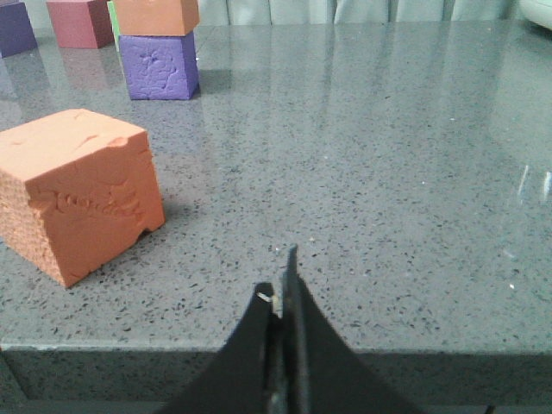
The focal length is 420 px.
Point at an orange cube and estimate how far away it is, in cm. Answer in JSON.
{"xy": [78, 191], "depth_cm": 19.4}
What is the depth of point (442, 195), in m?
0.266
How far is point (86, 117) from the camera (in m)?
0.230
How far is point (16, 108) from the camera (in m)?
0.411
